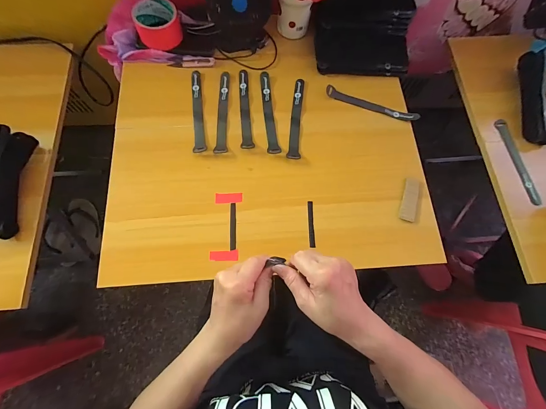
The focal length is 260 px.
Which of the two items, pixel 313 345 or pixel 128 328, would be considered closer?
pixel 313 345

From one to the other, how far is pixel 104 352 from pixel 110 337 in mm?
50

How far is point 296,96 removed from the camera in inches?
21.49

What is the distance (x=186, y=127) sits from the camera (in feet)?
1.689

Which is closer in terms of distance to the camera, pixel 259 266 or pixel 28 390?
pixel 259 266

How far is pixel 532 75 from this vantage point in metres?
0.575

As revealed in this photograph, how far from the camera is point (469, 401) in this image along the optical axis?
12.42 inches

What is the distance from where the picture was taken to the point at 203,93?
0.544 meters

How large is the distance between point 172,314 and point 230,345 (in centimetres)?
72.6

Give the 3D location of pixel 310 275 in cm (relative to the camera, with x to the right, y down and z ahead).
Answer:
(4.4, 8.3, 30.4)

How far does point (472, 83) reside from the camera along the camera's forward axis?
612 mm

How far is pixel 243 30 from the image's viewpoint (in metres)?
0.558

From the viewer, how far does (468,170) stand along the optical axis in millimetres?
1148

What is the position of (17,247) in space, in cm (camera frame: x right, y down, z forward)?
(-48.3, 8.1, 49.1)

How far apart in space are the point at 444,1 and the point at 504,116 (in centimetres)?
30.4

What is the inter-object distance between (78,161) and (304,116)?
1.000 m

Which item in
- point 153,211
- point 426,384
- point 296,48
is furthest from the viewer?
point 296,48

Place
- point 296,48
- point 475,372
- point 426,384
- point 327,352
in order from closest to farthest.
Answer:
point 426,384, point 327,352, point 296,48, point 475,372

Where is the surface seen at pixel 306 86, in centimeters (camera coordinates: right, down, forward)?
(7.0, -25.0, 55.2)

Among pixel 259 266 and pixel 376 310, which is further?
pixel 376 310

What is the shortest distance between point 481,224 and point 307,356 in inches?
40.90

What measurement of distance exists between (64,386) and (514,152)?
143.5 centimetres

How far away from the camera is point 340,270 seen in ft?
1.006
